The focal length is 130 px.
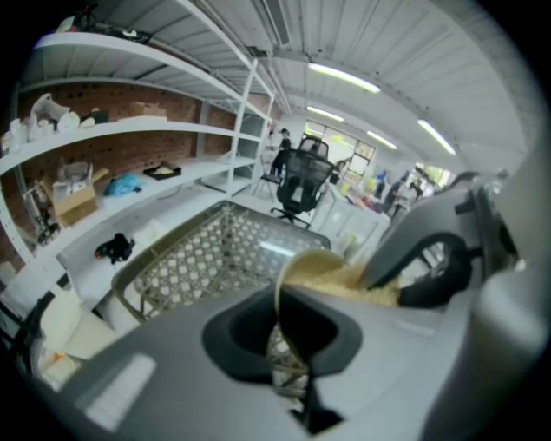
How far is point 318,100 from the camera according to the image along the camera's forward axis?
108.45 inches

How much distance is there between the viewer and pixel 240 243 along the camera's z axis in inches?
18.33

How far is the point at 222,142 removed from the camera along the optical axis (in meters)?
2.013

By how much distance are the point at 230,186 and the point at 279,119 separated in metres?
4.541

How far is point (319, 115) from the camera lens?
4.034m

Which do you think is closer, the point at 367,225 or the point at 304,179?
the point at 304,179

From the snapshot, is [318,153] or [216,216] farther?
[318,153]

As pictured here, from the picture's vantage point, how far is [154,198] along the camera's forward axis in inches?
44.62

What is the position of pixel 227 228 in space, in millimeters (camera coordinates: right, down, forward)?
(-193, 33, 510)

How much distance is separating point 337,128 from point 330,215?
500.1 centimetres

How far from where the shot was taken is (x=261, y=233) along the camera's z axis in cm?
54.2

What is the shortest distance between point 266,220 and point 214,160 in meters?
1.500

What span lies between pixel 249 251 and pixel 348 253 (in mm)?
1569

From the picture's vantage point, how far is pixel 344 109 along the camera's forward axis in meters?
2.708

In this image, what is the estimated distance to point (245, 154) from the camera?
2314 millimetres

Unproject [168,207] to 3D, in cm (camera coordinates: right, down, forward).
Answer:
(-109.2, -13.6, 112.1)

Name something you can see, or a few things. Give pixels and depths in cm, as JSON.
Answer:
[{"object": "tan bowl", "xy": [304, 269], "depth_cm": 13.5}]

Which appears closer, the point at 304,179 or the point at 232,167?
the point at 304,179
